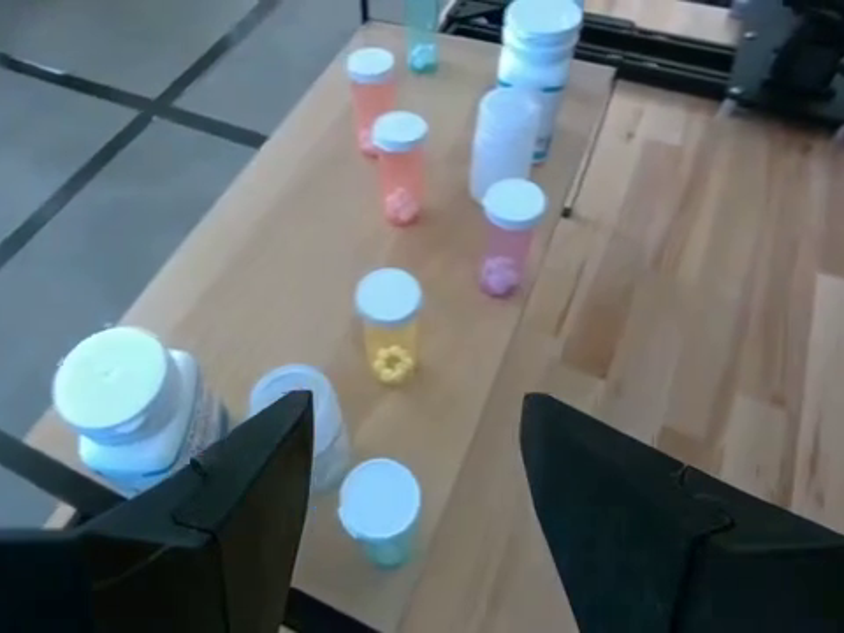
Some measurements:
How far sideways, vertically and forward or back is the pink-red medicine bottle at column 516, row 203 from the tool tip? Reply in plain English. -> 5.1 centimeters right, 1.9 centimeters up and 16.1 centimeters forward, relative to the hand.
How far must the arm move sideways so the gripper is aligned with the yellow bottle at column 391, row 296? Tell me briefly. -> 0.5 centimeters left, roughly.
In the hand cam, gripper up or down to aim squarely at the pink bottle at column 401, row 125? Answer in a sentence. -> I'd say up.
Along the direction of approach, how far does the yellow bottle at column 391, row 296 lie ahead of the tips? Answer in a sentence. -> That'd be 12.4 centimeters.
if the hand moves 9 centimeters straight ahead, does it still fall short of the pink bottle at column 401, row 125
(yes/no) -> yes
